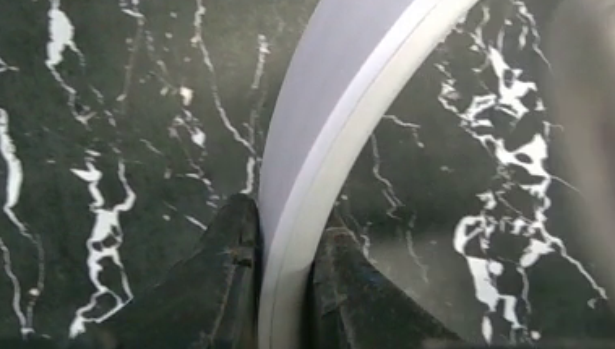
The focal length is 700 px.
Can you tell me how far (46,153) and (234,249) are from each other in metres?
0.261

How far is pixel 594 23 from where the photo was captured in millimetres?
110

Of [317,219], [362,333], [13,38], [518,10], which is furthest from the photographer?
[518,10]

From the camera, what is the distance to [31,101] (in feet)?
1.120

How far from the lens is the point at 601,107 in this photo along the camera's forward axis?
0.371 feet

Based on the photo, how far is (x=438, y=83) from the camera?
0.363 metres

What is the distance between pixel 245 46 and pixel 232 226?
0.237m

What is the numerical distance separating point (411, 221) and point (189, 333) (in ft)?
0.971

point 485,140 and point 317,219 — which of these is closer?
point 317,219

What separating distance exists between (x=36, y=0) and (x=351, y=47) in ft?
0.944

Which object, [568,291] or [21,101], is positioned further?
[568,291]

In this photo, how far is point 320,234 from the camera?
0.107 meters

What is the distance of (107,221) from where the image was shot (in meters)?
0.351

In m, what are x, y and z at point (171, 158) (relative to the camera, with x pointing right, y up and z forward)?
(-0.068, 0.008, 0.352)

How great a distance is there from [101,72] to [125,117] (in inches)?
1.00

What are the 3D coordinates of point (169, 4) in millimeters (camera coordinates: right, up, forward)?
(-69, 85, 345)

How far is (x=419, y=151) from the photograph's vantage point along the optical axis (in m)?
0.365

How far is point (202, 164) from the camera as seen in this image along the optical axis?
35.4cm

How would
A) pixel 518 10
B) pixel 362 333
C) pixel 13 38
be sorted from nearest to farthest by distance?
pixel 362 333, pixel 13 38, pixel 518 10

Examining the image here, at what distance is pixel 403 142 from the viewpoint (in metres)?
0.364

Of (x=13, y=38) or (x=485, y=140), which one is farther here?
(x=485, y=140)

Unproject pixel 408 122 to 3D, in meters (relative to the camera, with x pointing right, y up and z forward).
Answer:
(0.052, 0.027, 0.364)
